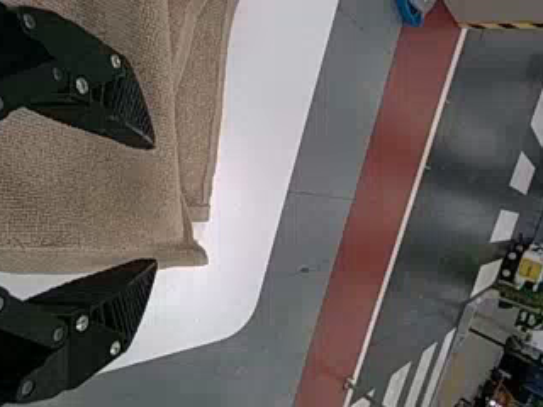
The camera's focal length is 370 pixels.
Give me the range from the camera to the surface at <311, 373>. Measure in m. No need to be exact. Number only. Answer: 2.4
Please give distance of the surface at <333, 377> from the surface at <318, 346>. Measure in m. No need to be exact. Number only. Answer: 0.5
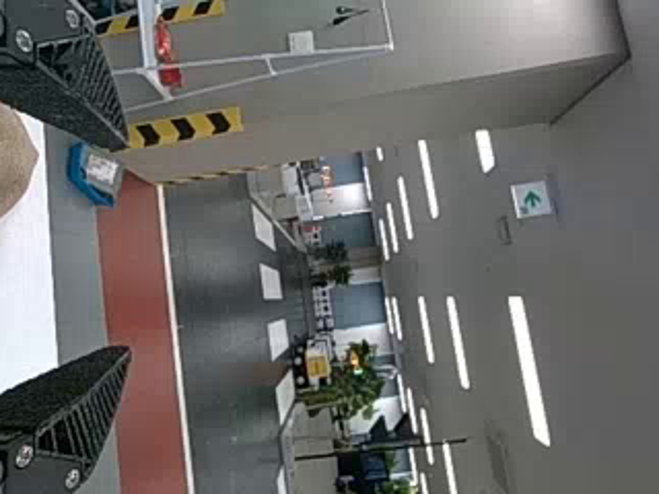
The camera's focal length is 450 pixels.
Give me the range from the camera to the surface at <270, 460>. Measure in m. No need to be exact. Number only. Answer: 5.6
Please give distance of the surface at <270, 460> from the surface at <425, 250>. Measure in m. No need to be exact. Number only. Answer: 4.2
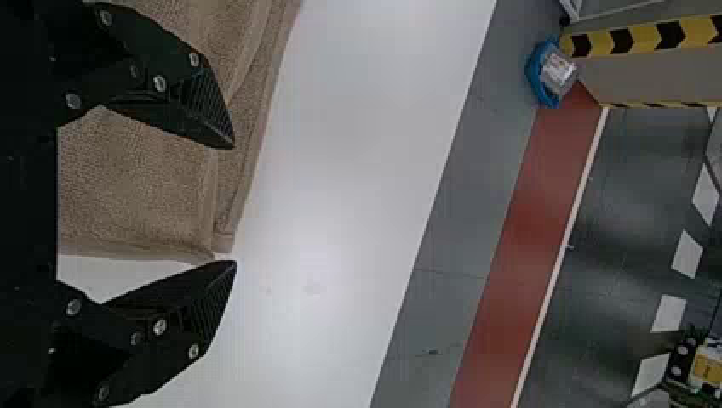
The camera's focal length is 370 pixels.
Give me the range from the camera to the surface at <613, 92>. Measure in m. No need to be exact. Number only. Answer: 2.3
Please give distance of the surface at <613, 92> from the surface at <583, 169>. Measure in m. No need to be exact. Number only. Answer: 0.5
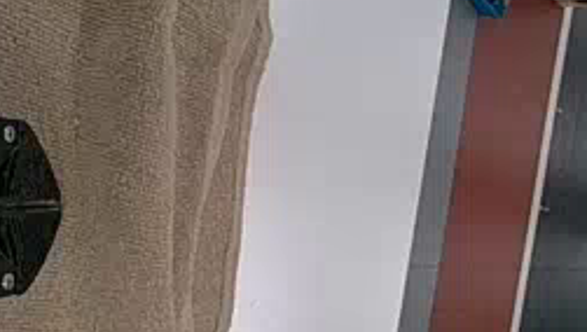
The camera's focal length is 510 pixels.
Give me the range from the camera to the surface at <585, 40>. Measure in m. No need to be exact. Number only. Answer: 3.1
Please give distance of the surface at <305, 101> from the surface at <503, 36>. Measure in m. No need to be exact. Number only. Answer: 2.3
